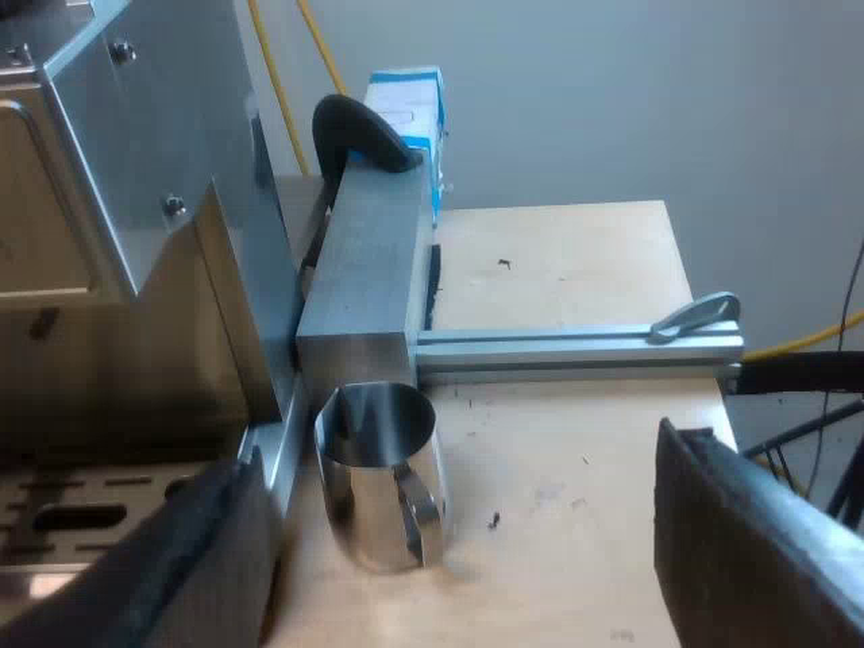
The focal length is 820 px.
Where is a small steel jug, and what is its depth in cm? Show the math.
Location: (382, 474)
Opposite edges: (368, 384), (397, 571)
Size in the image = √((397 - 368)² + (571 - 384)²) = 189 px
Actual size ≈ 11.3 cm
Depth = focal length × actual size / size in the image = 820 × 11.3 / 189 = 49.0 cm
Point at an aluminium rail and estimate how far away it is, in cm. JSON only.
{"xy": [581, 351], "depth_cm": 60.6}
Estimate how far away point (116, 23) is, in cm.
34.0
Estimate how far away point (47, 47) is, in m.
0.31
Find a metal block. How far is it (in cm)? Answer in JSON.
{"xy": [366, 258], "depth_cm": 63.8}
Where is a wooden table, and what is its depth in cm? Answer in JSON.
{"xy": [567, 269], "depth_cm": 74.4}
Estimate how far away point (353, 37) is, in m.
1.17
